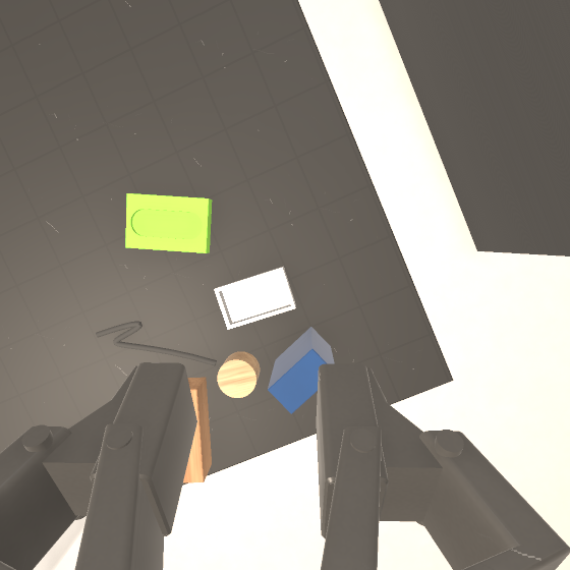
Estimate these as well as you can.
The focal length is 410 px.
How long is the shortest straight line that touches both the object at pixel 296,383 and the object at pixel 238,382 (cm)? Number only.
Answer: 2.0
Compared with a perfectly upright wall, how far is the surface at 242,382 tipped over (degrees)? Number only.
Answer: 90
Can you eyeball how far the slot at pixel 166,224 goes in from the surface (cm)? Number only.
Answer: 0.4
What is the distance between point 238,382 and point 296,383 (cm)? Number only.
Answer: 9.3
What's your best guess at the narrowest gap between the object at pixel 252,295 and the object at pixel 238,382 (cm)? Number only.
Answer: 3.1
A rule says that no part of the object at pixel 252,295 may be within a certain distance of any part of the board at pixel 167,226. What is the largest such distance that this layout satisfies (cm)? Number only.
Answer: 3.9
